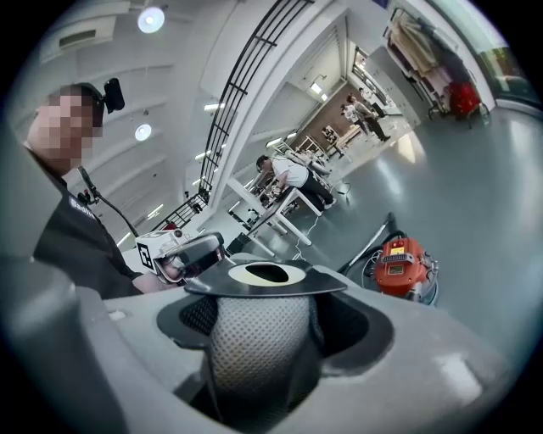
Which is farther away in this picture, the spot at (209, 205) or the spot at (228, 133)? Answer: Probably the spot at (209, 205).
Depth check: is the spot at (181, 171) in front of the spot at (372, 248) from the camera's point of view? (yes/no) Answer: No.
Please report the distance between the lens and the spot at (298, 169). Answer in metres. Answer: The camera is 1.87m from the spot at (298, 169).
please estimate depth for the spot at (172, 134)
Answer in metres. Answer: Depth: 3.33m.
